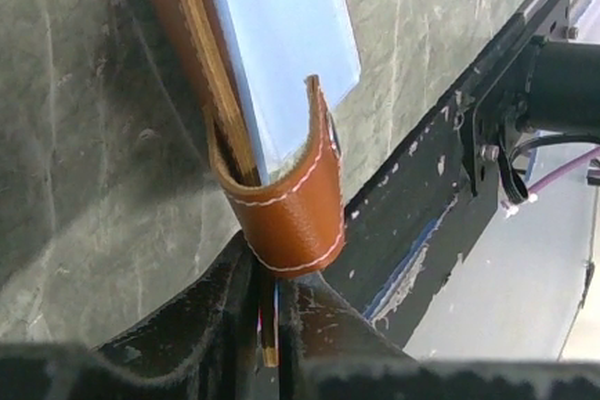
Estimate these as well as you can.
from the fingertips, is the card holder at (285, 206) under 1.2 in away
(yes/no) no
